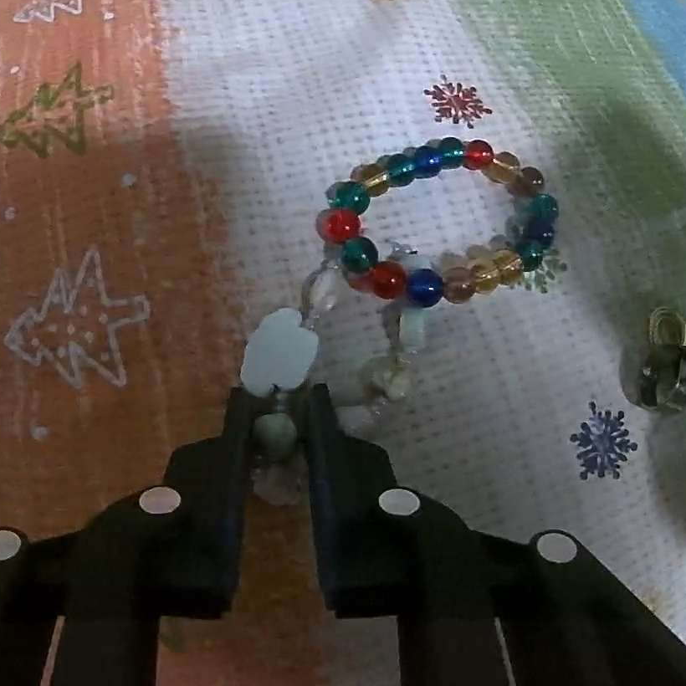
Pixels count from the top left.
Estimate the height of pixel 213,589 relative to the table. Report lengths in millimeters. 48
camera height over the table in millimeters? 123
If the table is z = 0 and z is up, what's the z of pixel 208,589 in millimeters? 48
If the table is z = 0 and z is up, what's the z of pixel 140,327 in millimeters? 0
